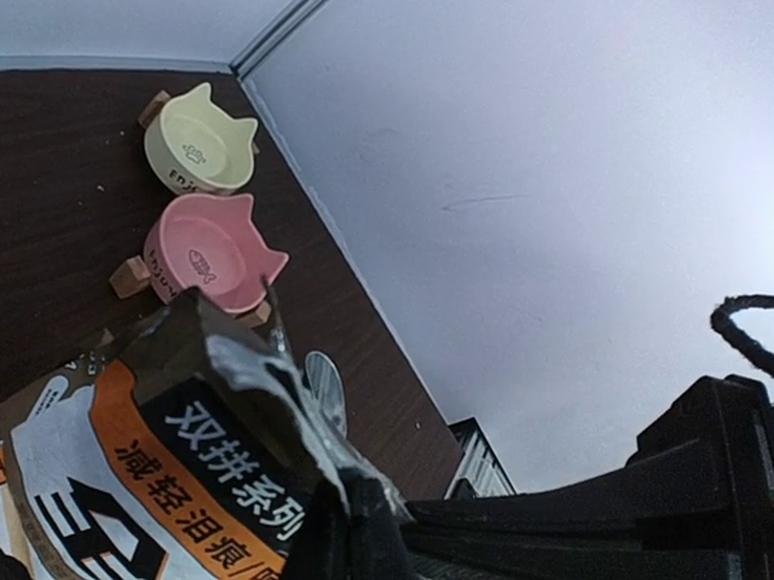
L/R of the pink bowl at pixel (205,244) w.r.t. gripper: Left.
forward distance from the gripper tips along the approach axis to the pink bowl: 37.0cm.
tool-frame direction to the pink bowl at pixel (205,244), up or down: Down.
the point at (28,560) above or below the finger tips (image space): Below.
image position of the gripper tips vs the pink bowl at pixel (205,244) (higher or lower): Lower.
